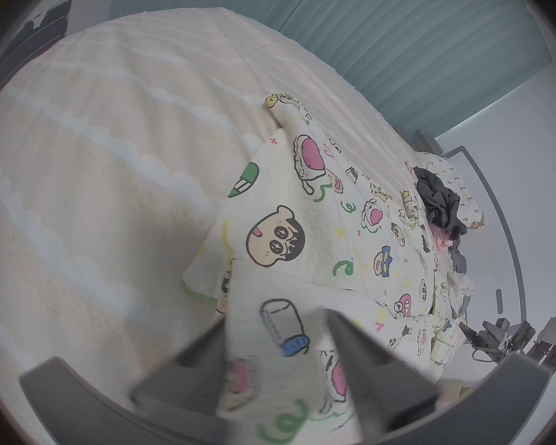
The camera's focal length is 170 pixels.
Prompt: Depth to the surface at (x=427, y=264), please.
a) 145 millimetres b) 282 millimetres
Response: b

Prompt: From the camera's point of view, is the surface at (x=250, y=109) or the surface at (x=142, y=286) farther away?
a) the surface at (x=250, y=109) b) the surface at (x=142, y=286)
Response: a

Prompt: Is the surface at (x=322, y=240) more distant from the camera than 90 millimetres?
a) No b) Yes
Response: b

